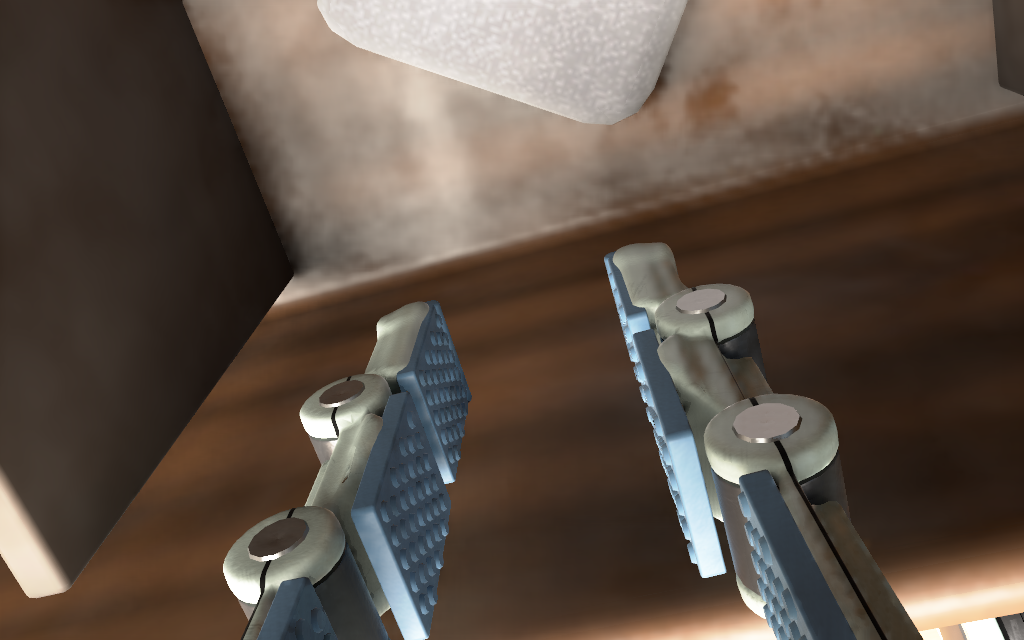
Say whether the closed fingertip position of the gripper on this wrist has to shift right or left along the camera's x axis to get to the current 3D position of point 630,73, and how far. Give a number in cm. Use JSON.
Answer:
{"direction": "right", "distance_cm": 3.1}

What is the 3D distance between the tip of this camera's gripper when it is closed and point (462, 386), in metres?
0.024

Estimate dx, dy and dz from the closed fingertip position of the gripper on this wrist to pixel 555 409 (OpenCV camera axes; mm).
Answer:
(6, 11, 44)

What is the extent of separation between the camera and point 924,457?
0.162m

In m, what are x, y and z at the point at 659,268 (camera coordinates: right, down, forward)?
(0.028, -0.010, 0.169)

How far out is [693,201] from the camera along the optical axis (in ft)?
1.039

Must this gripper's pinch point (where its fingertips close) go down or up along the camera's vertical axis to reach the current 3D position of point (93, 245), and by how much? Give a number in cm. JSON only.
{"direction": "up", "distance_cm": 2.8}

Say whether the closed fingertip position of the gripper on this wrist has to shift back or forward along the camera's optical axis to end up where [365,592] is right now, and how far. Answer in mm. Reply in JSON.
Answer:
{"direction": "back", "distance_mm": 48}

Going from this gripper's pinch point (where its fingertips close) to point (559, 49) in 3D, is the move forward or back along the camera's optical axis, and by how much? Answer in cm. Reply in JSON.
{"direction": "forward", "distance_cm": 9.4}

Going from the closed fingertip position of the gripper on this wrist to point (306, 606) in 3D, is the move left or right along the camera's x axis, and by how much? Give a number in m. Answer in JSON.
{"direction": "left", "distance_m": 0.030}

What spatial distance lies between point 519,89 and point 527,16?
22 millimetres

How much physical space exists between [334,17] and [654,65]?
0.097 m

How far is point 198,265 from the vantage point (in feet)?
0.863

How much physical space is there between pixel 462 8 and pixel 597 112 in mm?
51

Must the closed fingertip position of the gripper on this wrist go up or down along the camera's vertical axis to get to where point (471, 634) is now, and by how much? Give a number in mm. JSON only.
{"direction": "down", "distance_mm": 44}

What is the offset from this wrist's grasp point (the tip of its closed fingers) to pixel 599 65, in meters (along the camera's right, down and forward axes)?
(0.021, -0.085, 0.095)

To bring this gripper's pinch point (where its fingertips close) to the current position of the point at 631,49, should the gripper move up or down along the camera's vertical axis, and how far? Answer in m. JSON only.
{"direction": "up", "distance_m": 0.090}

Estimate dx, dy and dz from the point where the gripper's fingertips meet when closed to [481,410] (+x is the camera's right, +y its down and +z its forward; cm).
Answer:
(-1.2, 1.3, 5.5)

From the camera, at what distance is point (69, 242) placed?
0.674ft

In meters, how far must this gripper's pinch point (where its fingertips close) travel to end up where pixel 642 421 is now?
0.039
